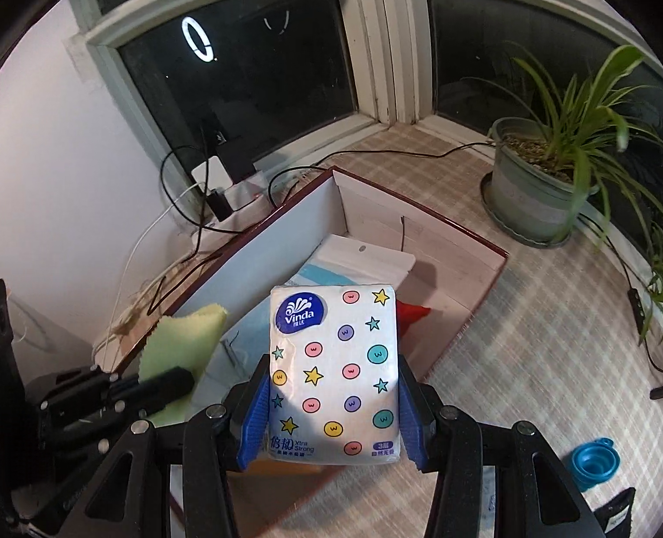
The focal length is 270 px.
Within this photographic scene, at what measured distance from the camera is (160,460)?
55mm

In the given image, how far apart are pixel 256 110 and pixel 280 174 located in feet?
0.396

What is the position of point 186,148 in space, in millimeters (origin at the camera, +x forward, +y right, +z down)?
(326, -211, -183)

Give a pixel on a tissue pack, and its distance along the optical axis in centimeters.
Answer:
(335, 372), 9.4 centimeters

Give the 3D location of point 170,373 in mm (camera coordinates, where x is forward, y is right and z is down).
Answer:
(122, -90, 56)

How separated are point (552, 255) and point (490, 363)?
0.602 feet

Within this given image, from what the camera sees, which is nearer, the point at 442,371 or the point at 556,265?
the point at 442,371

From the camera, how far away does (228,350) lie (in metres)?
0.208

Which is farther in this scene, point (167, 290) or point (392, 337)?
point (167, 290)

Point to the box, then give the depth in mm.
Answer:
(461,268), 220 mm

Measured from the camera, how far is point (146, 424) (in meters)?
0.060

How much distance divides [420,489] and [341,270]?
218 mm

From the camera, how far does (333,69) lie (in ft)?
1.298

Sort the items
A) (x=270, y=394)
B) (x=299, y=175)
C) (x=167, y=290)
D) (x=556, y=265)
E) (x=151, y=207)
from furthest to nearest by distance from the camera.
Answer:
1. (x=299, y=175)
2. (x=167, y=290)
3. (x=151, y=207)
4. (x=556, y=265)
5. (x=270, y=394)

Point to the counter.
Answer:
[548, 337]

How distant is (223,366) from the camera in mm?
197

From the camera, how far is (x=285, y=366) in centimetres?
9.6

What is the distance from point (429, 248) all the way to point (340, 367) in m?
0.179

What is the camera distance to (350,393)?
0.090 meters

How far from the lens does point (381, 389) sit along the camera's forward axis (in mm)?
91
